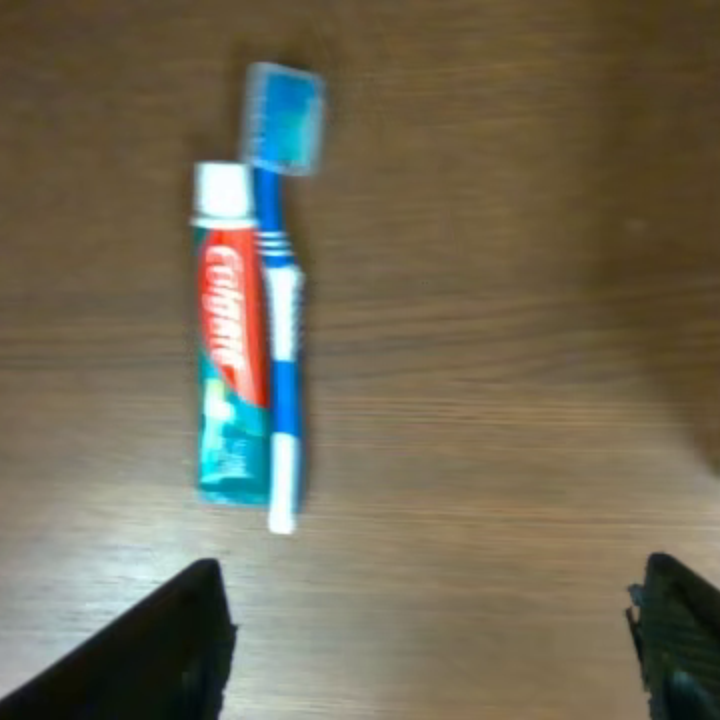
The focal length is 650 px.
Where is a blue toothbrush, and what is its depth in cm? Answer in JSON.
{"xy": [285, 91], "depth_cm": 22.7}
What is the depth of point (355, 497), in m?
0.282
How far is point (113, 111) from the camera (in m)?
0.250
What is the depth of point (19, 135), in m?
0.258
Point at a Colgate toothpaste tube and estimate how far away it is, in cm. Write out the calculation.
Pixel: (231, 343)
Opposite edges: (227, 162), (235, 502)
Span in pixels = sqrt((235 - 227)^2 + (502 - 162)^2) = 340 px
Real span: about 13.9 cm
Depth = focal length * real span / span in pixels = 650 * 13.9 / 340 = 26.6 cm
